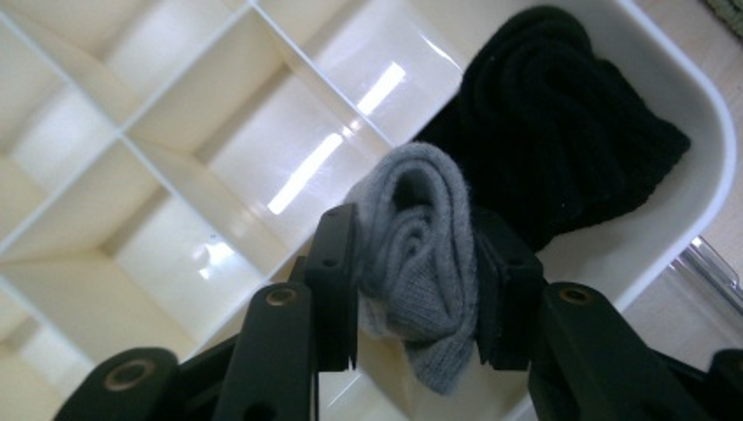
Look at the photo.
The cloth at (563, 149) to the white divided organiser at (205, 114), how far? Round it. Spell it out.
Five inches
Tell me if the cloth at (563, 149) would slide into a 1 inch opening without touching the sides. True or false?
False
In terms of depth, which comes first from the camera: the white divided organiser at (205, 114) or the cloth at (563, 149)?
The cloth
